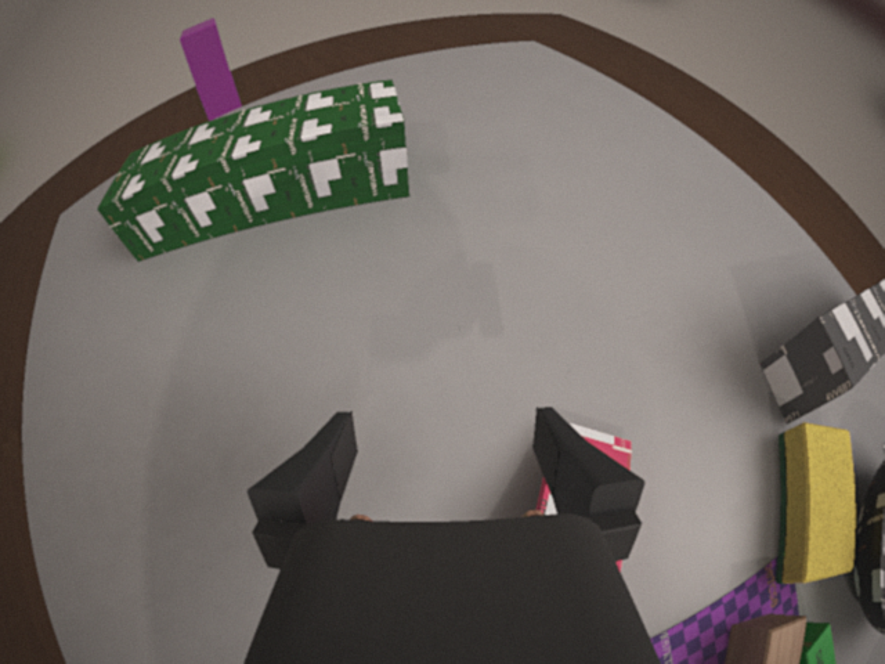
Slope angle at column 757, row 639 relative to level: 90°
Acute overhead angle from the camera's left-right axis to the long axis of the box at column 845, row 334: 14°
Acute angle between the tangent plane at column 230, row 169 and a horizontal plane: 90°
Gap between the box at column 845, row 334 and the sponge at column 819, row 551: 0.3 inches
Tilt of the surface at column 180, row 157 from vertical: 90°
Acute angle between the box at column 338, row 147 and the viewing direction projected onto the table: 78°
